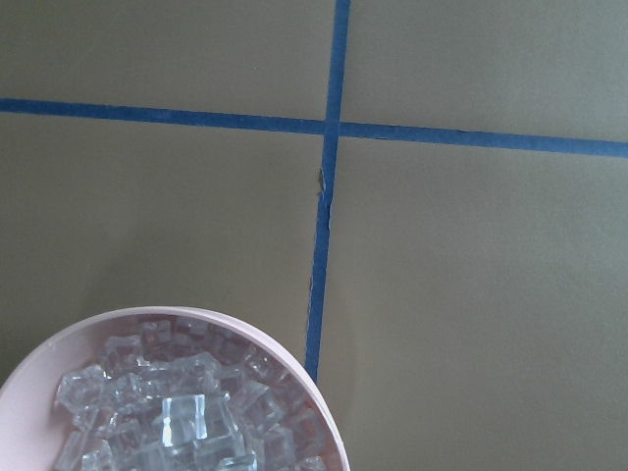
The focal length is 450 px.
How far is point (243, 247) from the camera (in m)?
0.328
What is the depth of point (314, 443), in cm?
28.4
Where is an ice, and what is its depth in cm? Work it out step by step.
Location: (182, 411)
Opposite edges: (182, 395), (184, 441)
Apparent size = √((184 − 182)² + (441 − 395)²) = 46 px
Physical size ≈ 2.8 cm
Distance = focal length × physical size / apparent size = 450 × 2.8 / 46 = 27.4 cm
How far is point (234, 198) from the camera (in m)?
0.326
